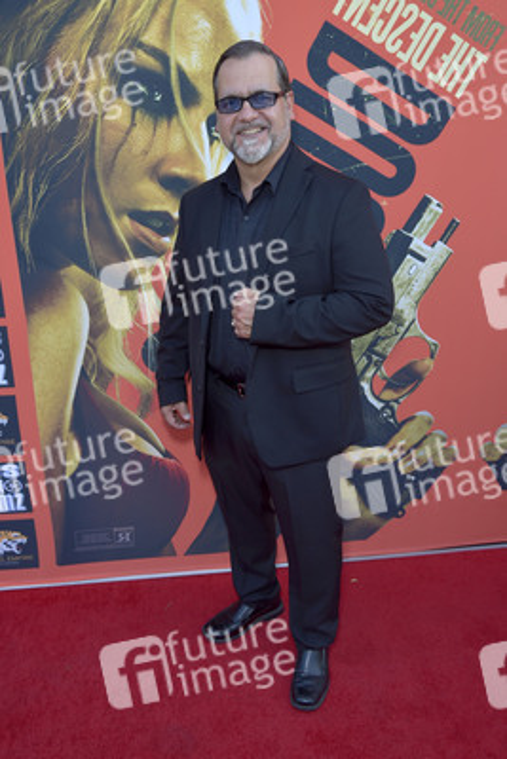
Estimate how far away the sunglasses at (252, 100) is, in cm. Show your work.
Edge pixels: (215, 106), (285, 95)
True size ≈ 16.2 cm
Size in the image = sqrt((285 - 215)^2 + (106 - 95)^2) = 71 px
Focal length ≈ 630 px
Depth = focal length * true size / size in the image = 630 * 16.2 / 71 = 143.7 cm
